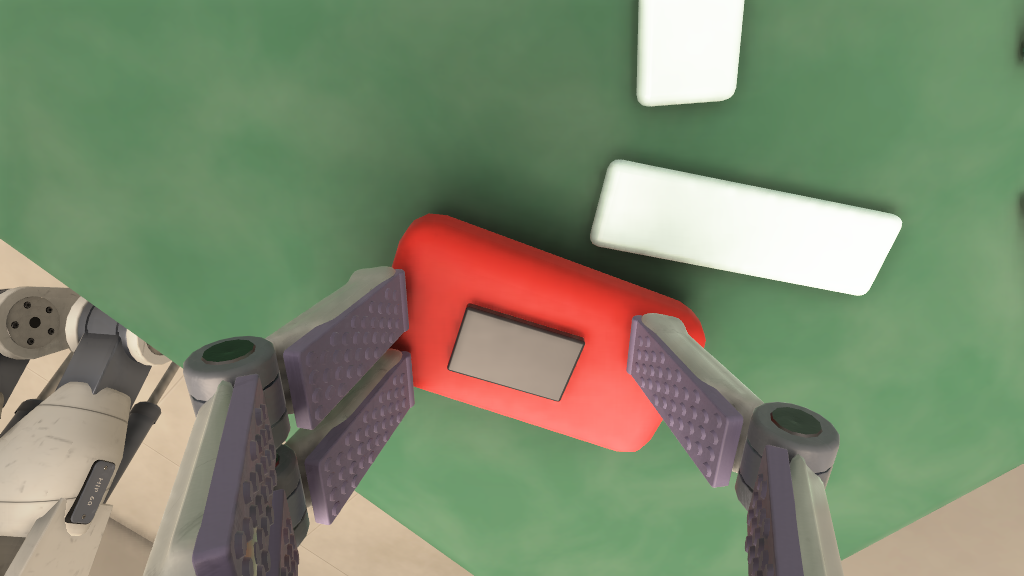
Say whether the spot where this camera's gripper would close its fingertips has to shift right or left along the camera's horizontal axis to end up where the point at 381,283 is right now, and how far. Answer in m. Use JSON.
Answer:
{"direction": "left", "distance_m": 0.035}

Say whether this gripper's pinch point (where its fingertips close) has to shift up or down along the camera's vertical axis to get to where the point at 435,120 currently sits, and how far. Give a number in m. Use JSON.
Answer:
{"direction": "up", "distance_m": 0.070}

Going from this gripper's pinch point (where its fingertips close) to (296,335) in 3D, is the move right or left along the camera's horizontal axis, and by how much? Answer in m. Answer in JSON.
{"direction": "left", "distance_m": 0.045}

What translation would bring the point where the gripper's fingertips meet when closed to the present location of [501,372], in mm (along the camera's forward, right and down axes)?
(11, -5, 5)

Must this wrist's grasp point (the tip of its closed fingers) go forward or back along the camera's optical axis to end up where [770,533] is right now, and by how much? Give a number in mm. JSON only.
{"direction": "back", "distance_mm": 60}

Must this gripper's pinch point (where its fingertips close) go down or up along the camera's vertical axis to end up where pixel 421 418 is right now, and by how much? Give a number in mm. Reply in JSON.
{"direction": "down", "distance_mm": 31}

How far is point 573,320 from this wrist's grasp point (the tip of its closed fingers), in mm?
21

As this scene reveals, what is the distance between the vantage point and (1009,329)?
6.69 inches

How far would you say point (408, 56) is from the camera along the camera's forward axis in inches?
5.50

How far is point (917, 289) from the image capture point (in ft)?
0.540

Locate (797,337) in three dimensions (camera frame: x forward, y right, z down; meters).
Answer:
(0.172, 0.102, 0.018)

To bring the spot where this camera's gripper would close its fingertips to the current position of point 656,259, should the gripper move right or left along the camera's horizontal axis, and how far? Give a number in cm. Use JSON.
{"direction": "right", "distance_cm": 4.7}

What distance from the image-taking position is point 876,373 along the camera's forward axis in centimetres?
17.8

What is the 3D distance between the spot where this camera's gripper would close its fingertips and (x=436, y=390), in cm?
3.5

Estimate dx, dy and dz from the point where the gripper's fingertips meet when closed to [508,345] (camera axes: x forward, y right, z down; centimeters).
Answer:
(0.8, -0.3, -0.3)

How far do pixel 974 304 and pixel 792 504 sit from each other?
0.151 m

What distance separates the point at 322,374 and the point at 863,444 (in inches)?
8.03

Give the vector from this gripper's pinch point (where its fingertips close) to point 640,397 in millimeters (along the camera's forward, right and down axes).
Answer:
(19, 38, 14)

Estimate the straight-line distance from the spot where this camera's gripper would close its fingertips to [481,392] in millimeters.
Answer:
25

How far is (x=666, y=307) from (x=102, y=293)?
19.3 centimetres
